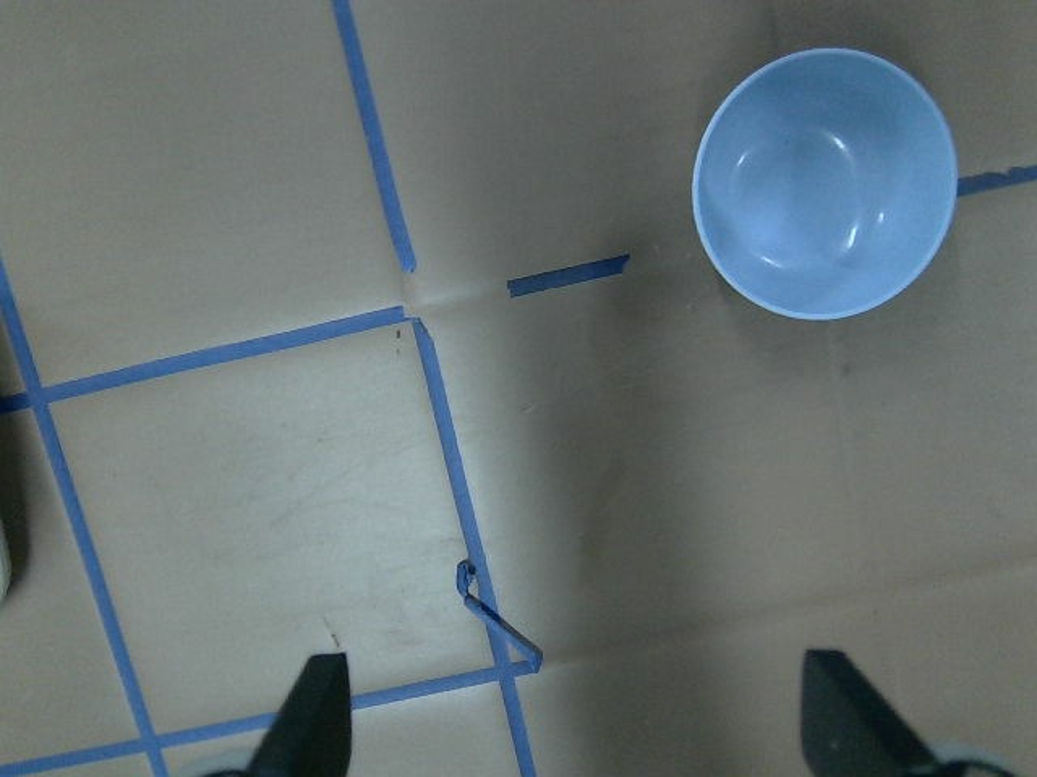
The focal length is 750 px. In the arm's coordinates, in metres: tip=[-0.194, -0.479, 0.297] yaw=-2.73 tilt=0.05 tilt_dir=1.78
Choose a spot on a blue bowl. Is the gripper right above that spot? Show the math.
Blue bowl: pixel (823, 182)
Going straight down, the gripper lands at: (548, 411)
Offset right in the picture ≈ 0.157 m
Offset up in the picture ≈ 0.134 m
Picture right, in the arm's axes = (cos(yaw), sin(yaw)) = (cos(-2.73), sin(-2.73)) = (-0.916, -0.400)
Picture up, in the arm's axes = (-sin(yaw), cos(yaw)) = (0.400, -0.916)
Move = offset right * picture right + offset up * picture up = 0.157 * (-0.916, -0.400) + 0.134 * (0.400, -0.916) = (-0.090, -0.186) m
Target = tip + move = (-0.194, -0.479) + (-0.090, -0.186) = (-0.284, -0.665) m
Length of the move = sqrt((-0.090)^2 + (-0.186)^2) = 0.207 m
Lined up (within 0.02 m)? 0.207 >= 0.02, so no
